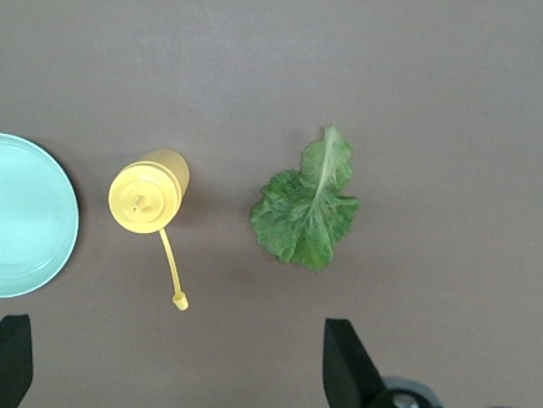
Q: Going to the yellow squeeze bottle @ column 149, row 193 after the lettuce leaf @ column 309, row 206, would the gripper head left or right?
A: Left.
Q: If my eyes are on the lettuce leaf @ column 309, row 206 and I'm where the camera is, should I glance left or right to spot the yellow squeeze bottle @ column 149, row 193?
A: Left.
